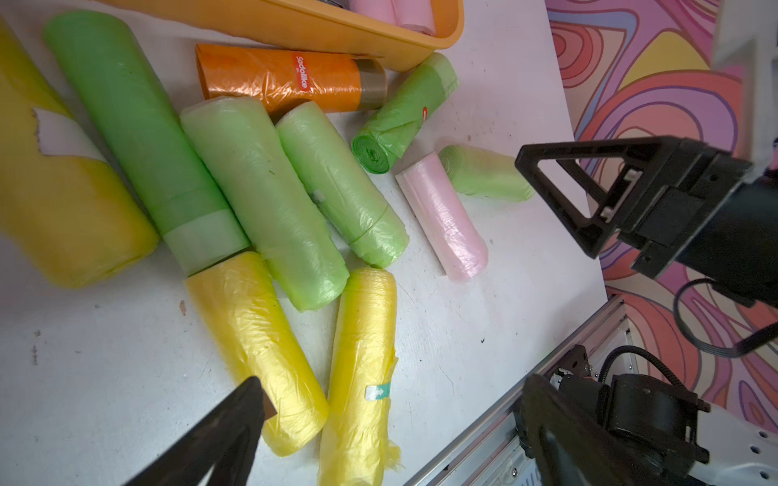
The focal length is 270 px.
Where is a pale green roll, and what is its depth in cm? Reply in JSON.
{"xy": [228, 125], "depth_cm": 17.0}
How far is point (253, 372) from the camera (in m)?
0.173
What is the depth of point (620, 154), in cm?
15.6
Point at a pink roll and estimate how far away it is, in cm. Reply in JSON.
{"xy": [458, 244], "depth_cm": 28.0}
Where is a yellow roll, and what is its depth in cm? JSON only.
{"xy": [231, 290], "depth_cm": 16.9}
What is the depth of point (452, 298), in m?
0.323
